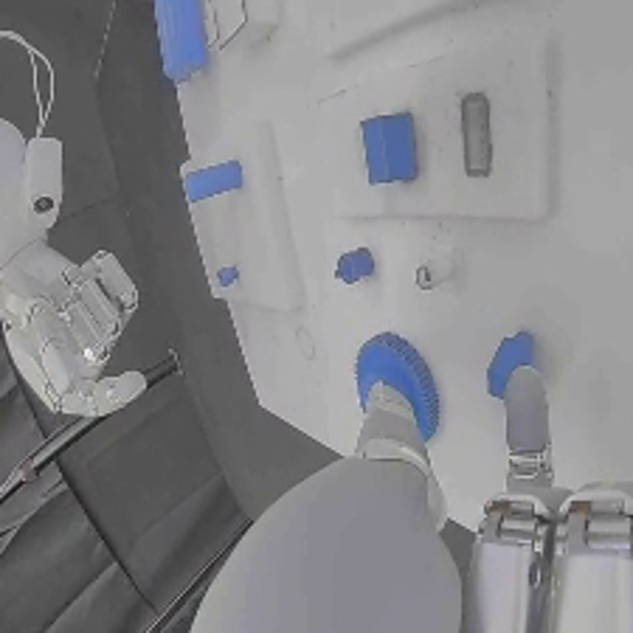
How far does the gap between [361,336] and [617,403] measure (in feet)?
0.514

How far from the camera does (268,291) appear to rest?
0.978ft

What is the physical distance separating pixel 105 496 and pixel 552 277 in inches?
47.44

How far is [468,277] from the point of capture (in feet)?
0.538

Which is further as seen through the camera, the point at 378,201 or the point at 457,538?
the point at 457,538

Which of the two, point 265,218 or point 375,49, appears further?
point 265,218

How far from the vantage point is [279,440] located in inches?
17.98

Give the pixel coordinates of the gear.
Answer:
[395,372]

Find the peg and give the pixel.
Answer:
[513, 361]

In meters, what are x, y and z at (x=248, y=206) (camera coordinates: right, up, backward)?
(-0.049, 0.063, -0.280)

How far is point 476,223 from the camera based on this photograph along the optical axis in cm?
15.3

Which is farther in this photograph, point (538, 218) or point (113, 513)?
point (113, 513)

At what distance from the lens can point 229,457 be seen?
75.6cm

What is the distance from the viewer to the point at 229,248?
0.331 metres

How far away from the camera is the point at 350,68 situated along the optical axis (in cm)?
18.5

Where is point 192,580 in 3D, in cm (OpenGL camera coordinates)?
(-46.1, -66.7, -115.2)

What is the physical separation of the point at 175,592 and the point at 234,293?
1.148 meters

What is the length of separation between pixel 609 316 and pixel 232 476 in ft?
2.639

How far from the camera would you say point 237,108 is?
282 mm
